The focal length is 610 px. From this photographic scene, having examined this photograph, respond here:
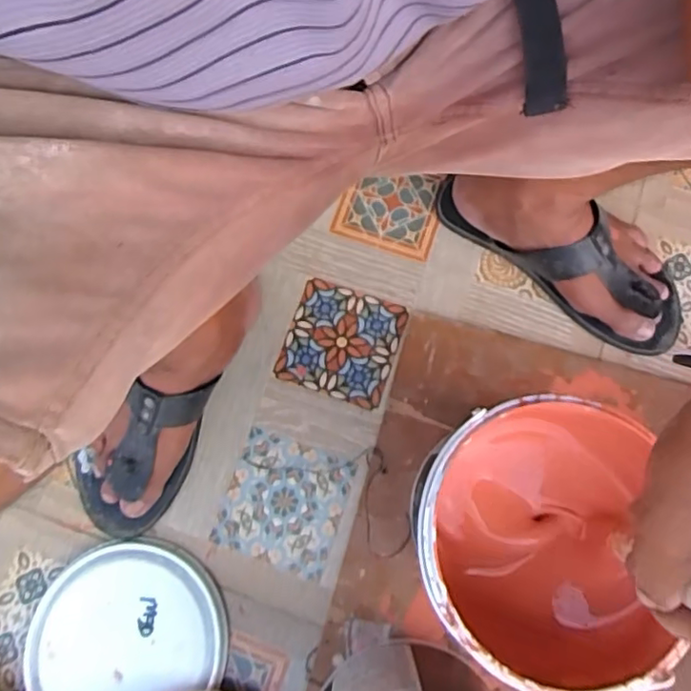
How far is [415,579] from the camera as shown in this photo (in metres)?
0.574

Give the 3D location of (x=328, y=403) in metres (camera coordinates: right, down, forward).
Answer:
(-0.017, 0.057, 0.621)

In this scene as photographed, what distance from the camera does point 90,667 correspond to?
56.9 centimetres

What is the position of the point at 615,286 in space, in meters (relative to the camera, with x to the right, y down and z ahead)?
(0.260, -0.058, 0.577)

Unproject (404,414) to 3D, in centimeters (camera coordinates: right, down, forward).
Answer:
(5.8, 6.5, 60.1)

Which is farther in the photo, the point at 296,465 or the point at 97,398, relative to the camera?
the point at 296,465

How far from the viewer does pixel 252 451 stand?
611 mm

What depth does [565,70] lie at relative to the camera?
33.3cm

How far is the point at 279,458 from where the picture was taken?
0.609 m

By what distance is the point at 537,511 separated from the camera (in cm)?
49.2

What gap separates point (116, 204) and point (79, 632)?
1.437ft

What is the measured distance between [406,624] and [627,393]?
11.74 inches

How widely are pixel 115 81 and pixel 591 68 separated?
256 millimetres

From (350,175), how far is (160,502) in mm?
368

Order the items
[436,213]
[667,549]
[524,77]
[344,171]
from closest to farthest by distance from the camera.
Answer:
1. [667,549]
2. [524,77]
3. [344,171]
4. [436,213]

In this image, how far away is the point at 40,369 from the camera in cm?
27.1

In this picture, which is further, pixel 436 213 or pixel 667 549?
pixel 436 213

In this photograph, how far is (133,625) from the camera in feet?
1.886

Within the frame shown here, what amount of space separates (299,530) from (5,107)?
43.9 centimetres

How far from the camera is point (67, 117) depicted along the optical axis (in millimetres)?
302

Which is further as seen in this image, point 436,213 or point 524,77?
point 436,213

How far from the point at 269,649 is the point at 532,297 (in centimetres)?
41.7

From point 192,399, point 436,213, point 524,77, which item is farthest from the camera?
point 436,213
